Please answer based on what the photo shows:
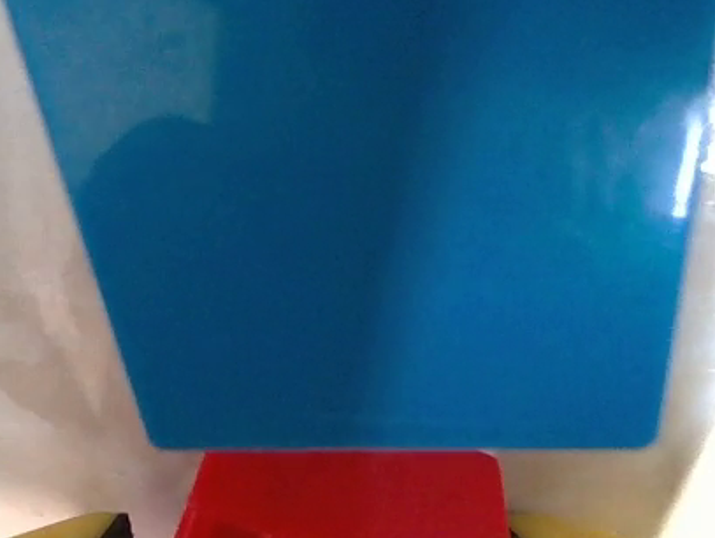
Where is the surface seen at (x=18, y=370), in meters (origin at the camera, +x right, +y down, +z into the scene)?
(-0.042, 0.013, 0.083)

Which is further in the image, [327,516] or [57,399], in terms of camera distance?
[57,399]

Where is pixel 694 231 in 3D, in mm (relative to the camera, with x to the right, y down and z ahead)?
(32, -4, 67)

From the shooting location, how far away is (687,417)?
79 mm

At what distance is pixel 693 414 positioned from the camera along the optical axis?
7.8 cm

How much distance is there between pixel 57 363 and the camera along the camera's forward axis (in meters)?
0.08

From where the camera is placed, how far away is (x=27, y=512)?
0.319 ft

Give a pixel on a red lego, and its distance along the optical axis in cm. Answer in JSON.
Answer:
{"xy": [334, 535], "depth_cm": 6.3}

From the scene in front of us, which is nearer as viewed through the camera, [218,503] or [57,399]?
[218,503]

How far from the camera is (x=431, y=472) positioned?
7.2 centimetres

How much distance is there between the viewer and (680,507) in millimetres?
86

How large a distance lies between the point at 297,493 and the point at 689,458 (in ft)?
0.15

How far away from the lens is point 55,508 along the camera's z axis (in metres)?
0.10

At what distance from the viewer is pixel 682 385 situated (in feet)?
0.25

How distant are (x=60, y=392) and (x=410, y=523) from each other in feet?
0.15

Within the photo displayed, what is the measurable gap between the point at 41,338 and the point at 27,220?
0.052 ft

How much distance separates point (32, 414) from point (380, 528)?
0.05 m

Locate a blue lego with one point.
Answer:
[361, 138]
